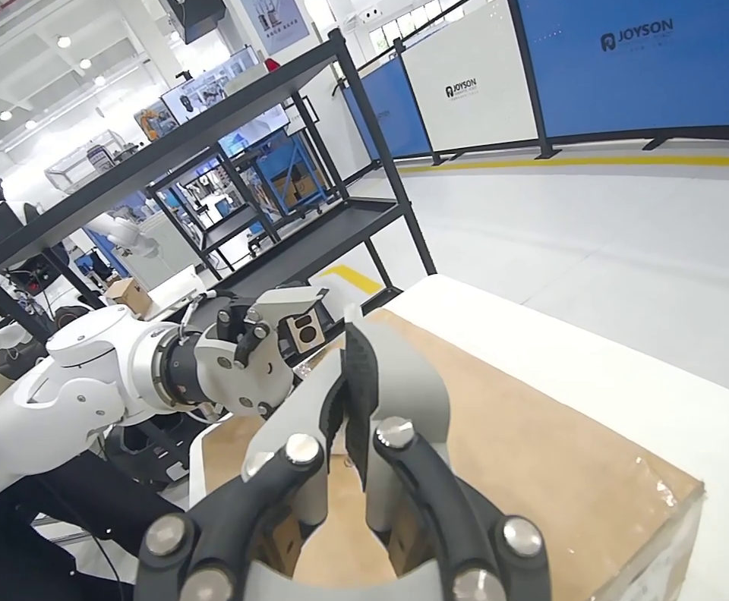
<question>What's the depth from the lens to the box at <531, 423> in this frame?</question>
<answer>About 223 millimeters.</answer>
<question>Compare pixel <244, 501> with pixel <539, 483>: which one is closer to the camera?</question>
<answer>Pixel <244, 501>.</answer>
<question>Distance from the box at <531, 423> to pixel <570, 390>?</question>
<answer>About 222 millimeters.</answer>
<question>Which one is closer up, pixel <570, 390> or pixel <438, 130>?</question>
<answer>Pixel <570, 390>.</answer>
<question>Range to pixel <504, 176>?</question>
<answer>About 2531 millimeters.</answer>
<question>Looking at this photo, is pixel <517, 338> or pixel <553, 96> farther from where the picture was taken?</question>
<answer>Pixel <553, 96>.</answer>
